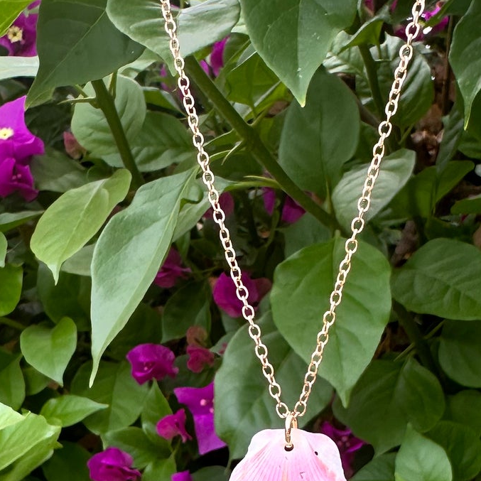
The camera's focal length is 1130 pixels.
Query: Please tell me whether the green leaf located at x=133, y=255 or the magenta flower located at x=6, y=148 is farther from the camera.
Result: the magenta flower
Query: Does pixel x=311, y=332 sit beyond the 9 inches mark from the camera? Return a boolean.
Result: true
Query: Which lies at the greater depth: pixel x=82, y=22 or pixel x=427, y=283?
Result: pixel x=427, y=283
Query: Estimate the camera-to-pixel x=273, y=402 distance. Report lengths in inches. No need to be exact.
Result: 17 inches
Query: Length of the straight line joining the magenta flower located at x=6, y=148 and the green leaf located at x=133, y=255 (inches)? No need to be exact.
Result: 6 inches
